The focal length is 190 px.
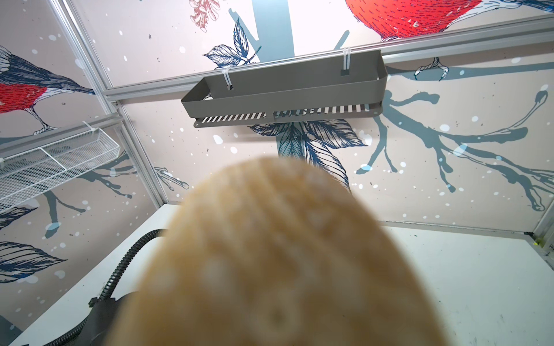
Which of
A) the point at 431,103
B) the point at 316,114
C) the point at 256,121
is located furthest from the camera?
the point at 431,103

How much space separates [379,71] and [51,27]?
2.782 feet

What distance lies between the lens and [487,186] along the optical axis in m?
0.471

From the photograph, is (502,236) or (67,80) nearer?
(502,236)

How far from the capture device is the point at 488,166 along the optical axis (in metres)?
0.451

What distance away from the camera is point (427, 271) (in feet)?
1.420

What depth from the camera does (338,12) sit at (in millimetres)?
408

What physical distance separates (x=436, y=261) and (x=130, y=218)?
97.2 centimetres

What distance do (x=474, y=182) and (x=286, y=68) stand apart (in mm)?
524

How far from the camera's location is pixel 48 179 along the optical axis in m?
0.489

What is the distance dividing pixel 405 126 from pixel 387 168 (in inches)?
4.36

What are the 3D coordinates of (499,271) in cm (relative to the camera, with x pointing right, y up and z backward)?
(47.3, -19.9, -41.0)

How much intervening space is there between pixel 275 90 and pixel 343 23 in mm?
191

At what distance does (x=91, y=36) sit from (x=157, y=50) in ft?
0.731

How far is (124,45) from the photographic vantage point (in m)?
0.572

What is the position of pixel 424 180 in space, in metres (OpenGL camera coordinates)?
(0.391, -0.023, -0.512)

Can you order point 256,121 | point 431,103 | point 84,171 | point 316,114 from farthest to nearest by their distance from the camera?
point 84,171
point 431,103
point 256,121
point 316,114

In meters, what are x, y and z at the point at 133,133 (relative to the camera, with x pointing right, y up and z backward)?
(-0.525, 0.127, -0.716)

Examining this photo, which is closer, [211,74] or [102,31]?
[211,74]

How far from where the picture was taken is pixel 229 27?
481 mm

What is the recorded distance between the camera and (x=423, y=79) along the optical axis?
1.365ft

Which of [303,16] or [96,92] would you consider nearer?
[303,16]

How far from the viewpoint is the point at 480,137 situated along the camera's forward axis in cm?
43.2
